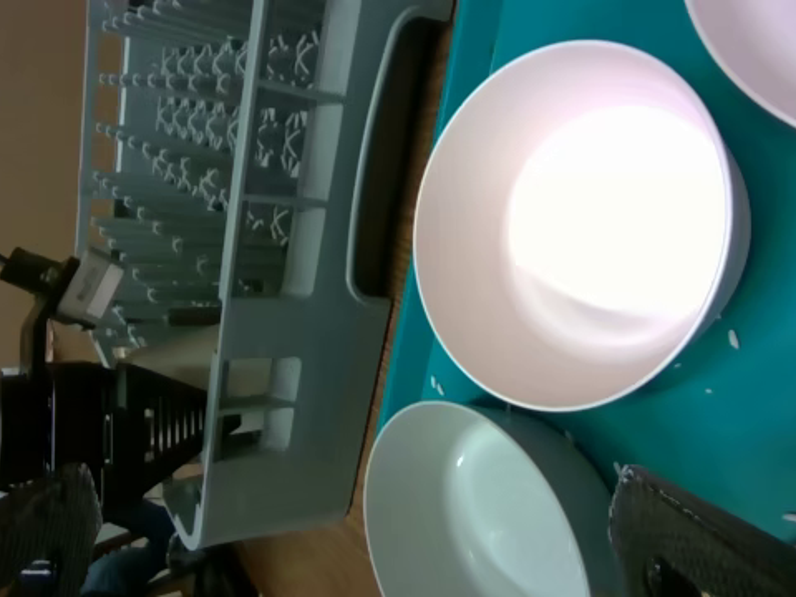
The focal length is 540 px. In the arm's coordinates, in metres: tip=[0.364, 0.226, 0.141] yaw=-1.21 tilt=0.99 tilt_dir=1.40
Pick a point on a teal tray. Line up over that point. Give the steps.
Teal tray: at (771, 441)
Spot straight below the gripper: (696, 402)
Gap right in the image ≈ 0.021 m
Gap up in the image ≈ -0.009 m
Image right, in the arm's axes = (cos(yaw), sin(yaw)) = (cos(-1.21), sin(-1.21)) = (0.353, -0.936)
Image up, in the arm's axes = (-sin(yaw), cos(yaw)) = (0.936, 0.353)
Move = gap right × image right + gap up × image up = 0.021 × (0.353, -0.936) + (-0.009) × (0.936, 0.353) = (-0.001, -0.023) m
New position = tip + move = (0.364, 0.226) + (-0.001, -0.023) = (0.363, 0.203) m
Distance to move = √((-0.001)² + (-0.023)²) = 0.023 m
Lined up before moving (within 0.02 m)? 0.023 ≥ 0.02, so no
